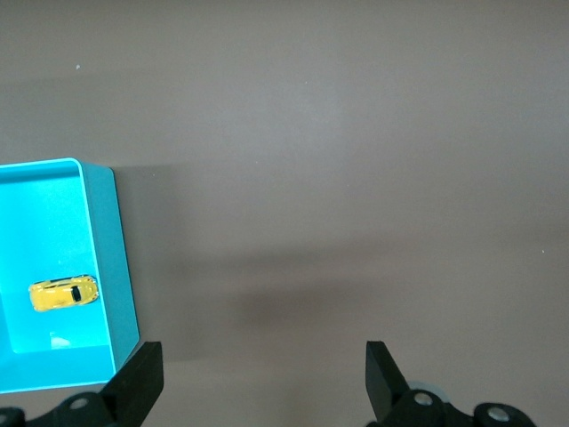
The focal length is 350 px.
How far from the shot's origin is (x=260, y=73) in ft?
1.750

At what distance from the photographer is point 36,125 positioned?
547 mm

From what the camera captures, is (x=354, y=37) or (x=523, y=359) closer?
(x=354, y=37)

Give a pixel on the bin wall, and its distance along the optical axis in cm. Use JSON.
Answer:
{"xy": [108, 259], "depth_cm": 50.7}

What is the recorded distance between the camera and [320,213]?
0.560 m

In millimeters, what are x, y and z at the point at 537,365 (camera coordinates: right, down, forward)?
(432, 255, 590)

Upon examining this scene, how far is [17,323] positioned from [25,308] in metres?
0.031

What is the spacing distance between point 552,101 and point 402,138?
9.43 inches

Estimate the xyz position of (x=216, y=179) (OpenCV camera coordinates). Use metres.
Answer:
(-0.114, -0.061, 0.555)

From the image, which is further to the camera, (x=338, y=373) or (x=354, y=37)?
(x=338, y=373)

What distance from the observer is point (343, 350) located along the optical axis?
58.9 centimetres

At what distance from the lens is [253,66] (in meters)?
0.532

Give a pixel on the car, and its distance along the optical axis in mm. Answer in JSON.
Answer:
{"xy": [61, 294], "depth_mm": 547}

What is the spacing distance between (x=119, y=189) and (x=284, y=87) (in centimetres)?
31.1

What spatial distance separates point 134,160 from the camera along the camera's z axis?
0.552 metres

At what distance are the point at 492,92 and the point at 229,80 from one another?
0.410 metres

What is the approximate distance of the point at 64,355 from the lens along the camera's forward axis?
577 millimetres

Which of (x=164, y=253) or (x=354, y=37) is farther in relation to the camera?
(x=164, y=253)

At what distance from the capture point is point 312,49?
1.732 ft
